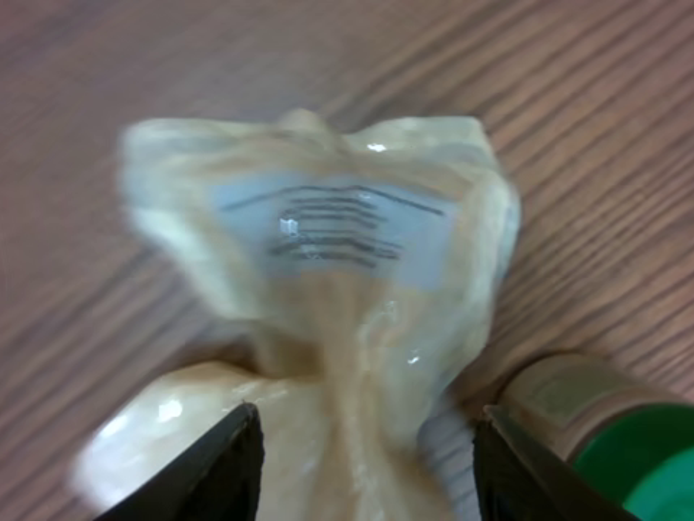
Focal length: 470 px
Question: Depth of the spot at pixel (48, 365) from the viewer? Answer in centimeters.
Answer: ~18.5 cm

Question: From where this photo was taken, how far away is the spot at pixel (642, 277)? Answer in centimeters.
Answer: ~19.4 cm

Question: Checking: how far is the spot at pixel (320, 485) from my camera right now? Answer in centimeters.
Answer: ~18.8 cm

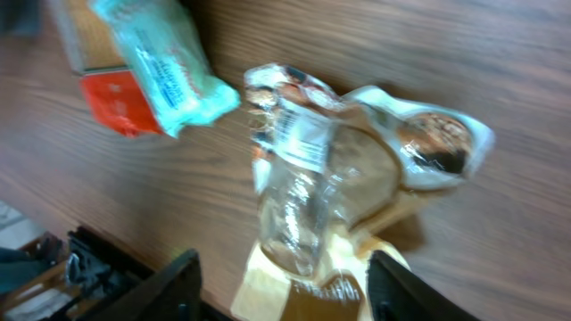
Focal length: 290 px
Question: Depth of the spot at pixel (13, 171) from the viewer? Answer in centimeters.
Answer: ~47.9 cm

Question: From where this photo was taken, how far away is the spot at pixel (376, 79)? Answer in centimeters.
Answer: ~19.8 cm

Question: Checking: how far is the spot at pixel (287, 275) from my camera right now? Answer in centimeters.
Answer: ~24.9 cm

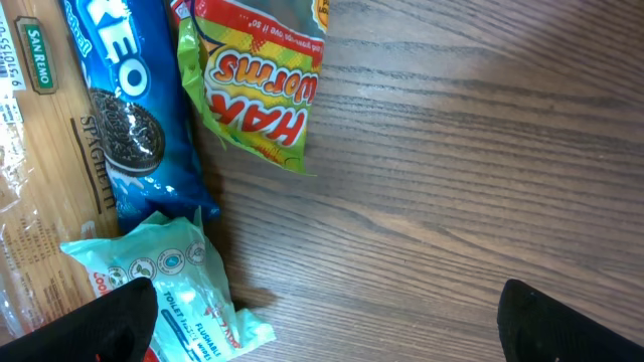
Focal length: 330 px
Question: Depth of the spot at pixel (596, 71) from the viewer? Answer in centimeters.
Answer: ~21.1 cm

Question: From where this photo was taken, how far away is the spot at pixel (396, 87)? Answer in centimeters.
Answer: ~20.5 cm

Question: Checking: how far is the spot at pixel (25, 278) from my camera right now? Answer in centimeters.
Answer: ~16.6 cm

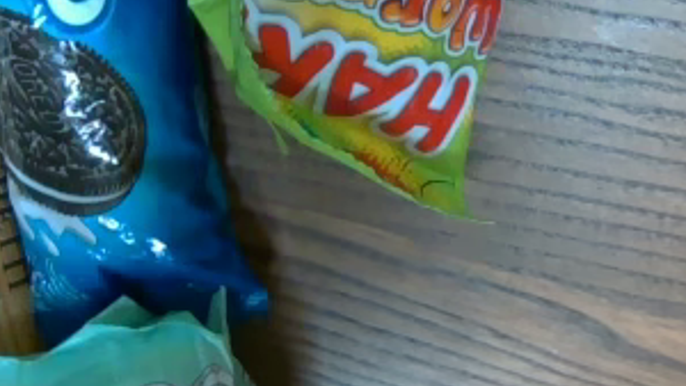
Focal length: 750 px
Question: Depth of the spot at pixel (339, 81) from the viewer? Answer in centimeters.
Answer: ~16.6 cm

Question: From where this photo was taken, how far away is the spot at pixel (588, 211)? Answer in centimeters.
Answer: ~20.6 cm

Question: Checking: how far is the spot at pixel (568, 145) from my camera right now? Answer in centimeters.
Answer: ~20.2 cm

